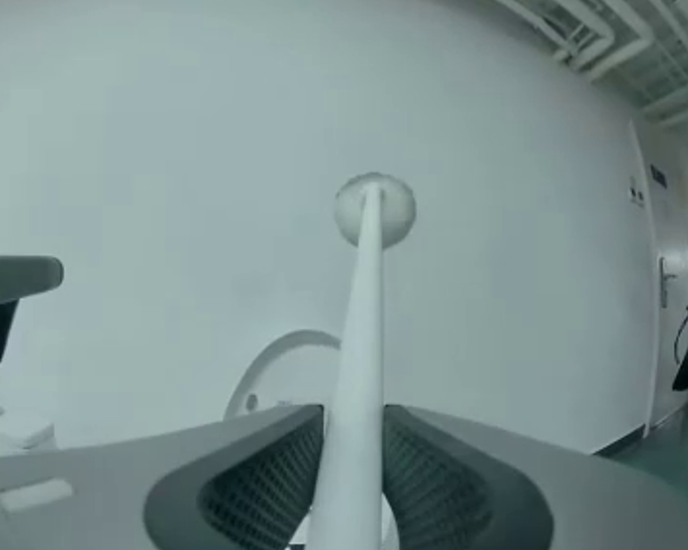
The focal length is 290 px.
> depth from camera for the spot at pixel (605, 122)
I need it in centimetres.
131.9 centimetres
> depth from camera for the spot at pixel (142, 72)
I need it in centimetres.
70.7 centimetres
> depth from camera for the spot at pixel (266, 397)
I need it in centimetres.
65.7 centimetres
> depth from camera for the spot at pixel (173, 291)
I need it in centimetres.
69.1 centimetres
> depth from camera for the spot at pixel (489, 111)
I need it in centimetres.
102.7 centimetres
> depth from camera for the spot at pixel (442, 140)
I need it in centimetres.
94.4 centimetres
